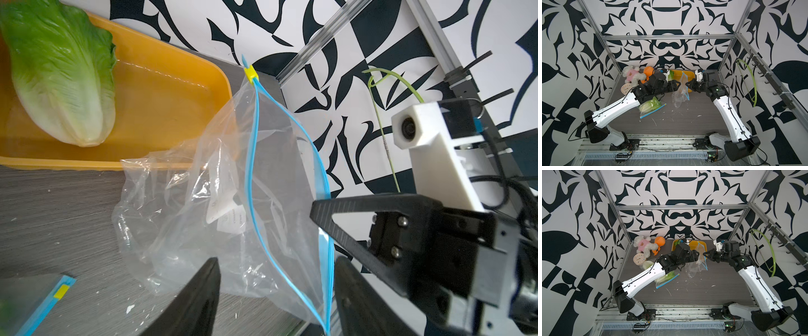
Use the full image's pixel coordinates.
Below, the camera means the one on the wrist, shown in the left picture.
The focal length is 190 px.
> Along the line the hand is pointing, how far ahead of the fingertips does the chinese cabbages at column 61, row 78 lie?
It's 0.195 meters.
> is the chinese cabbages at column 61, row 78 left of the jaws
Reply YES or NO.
YES
